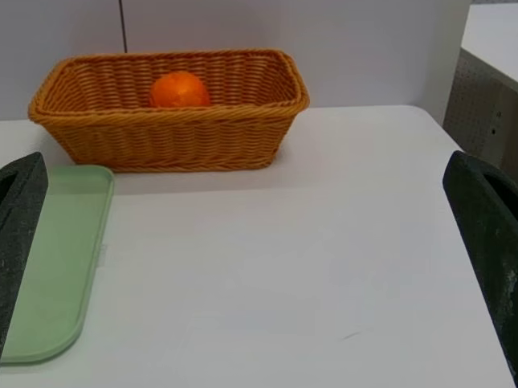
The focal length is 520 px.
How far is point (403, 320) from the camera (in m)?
0.39
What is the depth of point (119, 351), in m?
0.38
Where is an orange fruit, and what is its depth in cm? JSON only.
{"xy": [178, 88], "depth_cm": 58.3}
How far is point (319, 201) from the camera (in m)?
0.53
